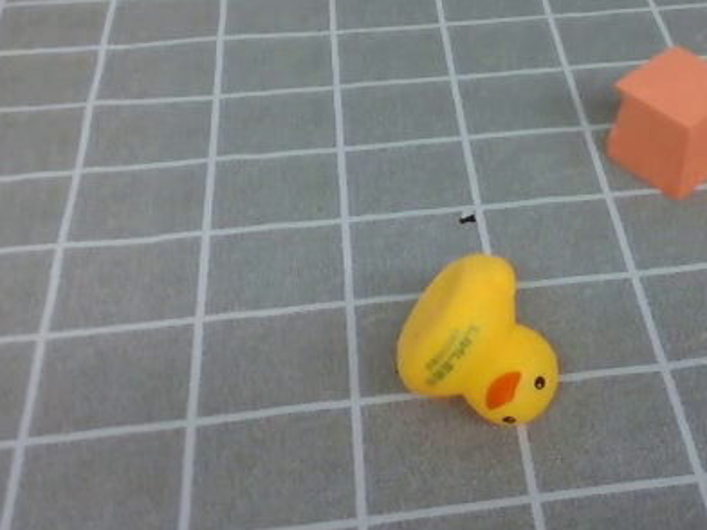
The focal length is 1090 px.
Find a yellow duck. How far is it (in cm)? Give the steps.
Position in the image: (462, 345)
Edges: (413, 309), (555, 361)
Span in the image = sqrt((555 - 413)^2 + (361 - 309)^2) = 151 px
Physical span: about 4.8 cm
Distance = focal length * physical span / span in the image = 1090 * 4.8 / 151 = 34.6 cm
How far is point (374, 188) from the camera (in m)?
0.43
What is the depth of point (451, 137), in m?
0.45
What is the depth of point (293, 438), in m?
0.34
